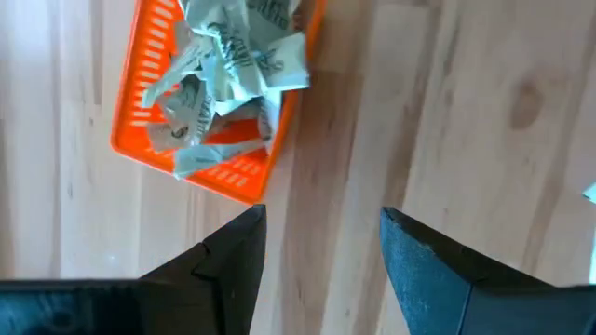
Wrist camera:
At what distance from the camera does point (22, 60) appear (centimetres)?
That's 27.7 centimetres.
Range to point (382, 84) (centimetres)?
21.7 centimetres from the camera.
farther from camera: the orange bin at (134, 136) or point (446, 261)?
The orange bin at (134, 136) is farther.
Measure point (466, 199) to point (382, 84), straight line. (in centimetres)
I get 10.3 centimetres.
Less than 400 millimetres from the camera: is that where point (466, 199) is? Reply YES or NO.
YES
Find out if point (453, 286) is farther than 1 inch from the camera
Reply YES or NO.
YES
